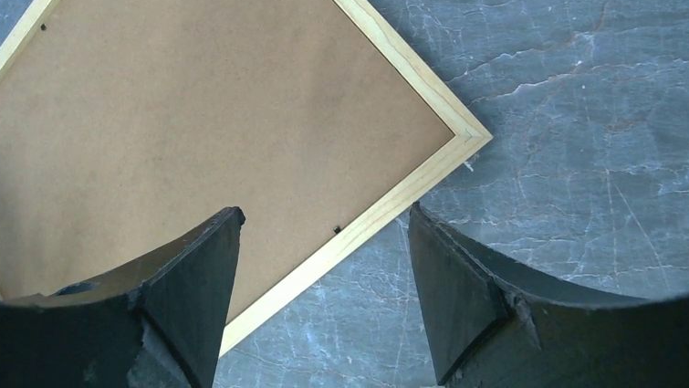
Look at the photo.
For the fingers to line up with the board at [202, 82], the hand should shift 9.6 cm to the left.
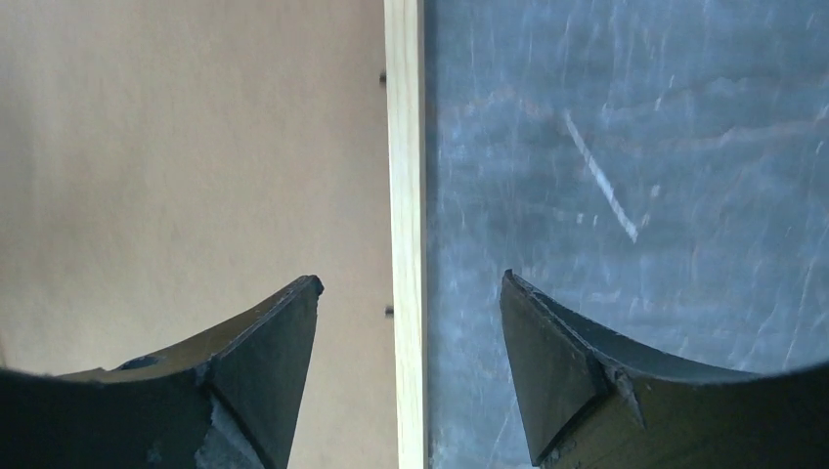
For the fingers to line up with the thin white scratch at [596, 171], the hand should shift 8.9 cm to the right.
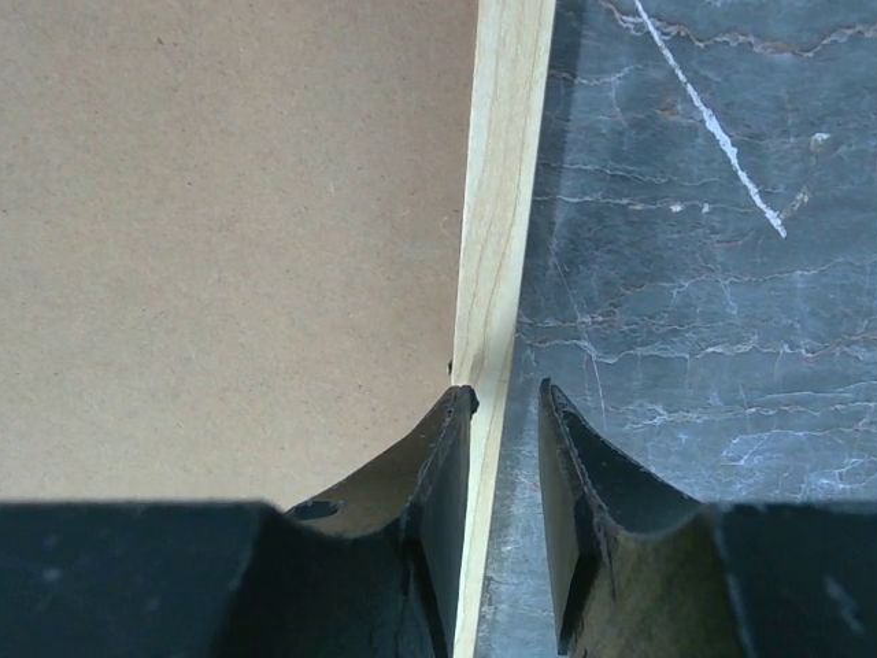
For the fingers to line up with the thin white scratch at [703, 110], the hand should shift 4.6 cm to the right.
